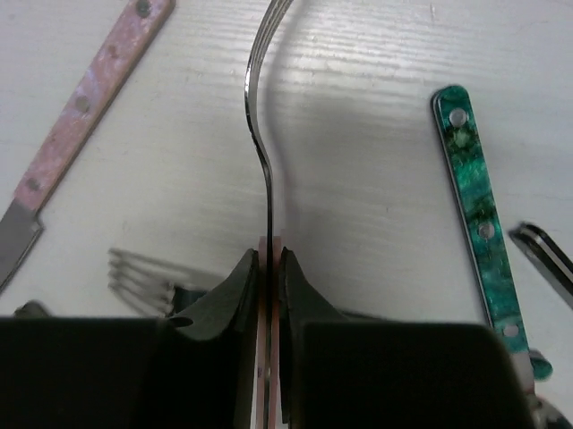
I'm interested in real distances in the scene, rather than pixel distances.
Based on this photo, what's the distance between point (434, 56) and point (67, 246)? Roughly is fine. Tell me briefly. I'd say 0.18 m.
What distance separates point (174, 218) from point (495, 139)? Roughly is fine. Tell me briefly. My estimate is 0.14 m.
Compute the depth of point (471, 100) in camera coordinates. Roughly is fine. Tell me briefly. Point (471, 100) sits about 0.13 m away.
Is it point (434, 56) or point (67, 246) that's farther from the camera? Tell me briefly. Point (67, 246), by depth.
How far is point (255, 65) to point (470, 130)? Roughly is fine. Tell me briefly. Roughly 0.08 m in a straight line.
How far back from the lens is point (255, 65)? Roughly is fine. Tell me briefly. 0.14 m, roughly.
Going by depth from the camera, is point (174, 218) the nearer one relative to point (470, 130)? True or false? False
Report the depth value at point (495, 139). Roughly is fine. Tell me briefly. 0.14 m from the camera.
